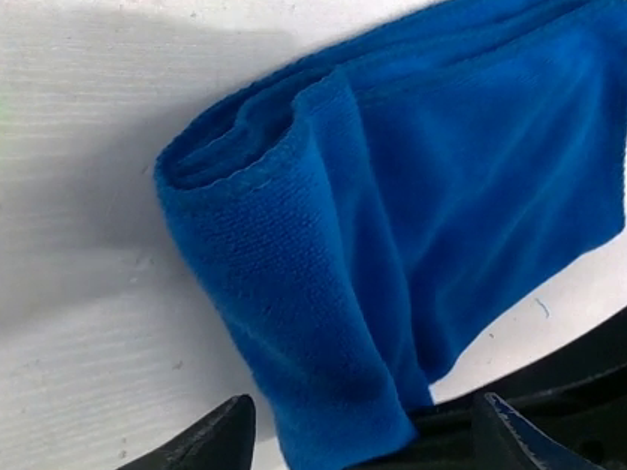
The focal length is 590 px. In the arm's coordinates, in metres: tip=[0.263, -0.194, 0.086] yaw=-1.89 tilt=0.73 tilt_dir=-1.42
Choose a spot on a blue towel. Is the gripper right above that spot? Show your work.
Blue towel: at (418, 163)
Going straight down, the gripper lands at: (327, 367)
Error right in the image: about 0.069 m
Error up in the image: about 0.032 m
Image right, in the arm's axes = (cos(yaw), sin(yaw)) = (cos(-1.89), sin(-1.89)) = (-0.314, -0.949)
Image up, in the arm's axes = (-sin(yaw), cos(yaw)) = (0.949, -0.314)
Move = error right * image right + error up * image up = 0.069 * (-0.314, -0.949) + 0.032 * (0.949, -0.314) = (0.009, -0.076) m
Target = tip + move = (0.263, -0.194) + (0.009, -0.076) = (0.272, -0.270) m
Distance to move = sqrt(0.009^2 + (-0.076)^2) = 0.077 m
Lined up (within 0.02 m)? 0.077 >= 0.02, so no
